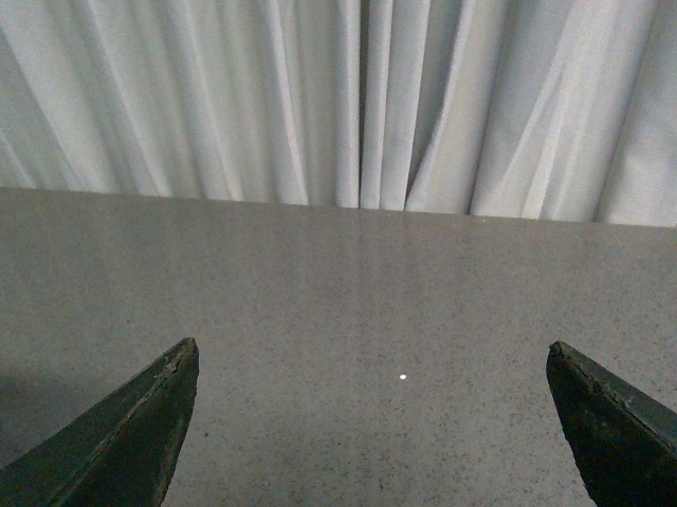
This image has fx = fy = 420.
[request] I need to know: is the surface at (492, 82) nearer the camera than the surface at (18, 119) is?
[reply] yes
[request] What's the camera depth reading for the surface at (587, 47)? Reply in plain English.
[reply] Roughly 0.499 m from the viewpoint.
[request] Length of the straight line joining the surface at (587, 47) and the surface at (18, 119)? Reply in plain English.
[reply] About 0.898 m, straight-line.
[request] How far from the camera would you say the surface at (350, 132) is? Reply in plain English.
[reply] Roughly 0.627 m from the viewpoint.
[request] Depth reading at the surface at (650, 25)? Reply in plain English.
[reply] About 0.499 m from the camera.
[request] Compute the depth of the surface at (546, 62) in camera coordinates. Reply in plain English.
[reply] Looks like 0.501 m.
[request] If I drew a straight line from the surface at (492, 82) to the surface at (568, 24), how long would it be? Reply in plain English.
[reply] They're about 0.108 m apart.
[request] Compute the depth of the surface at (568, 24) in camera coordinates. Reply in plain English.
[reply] About 0.473 m from the camera.
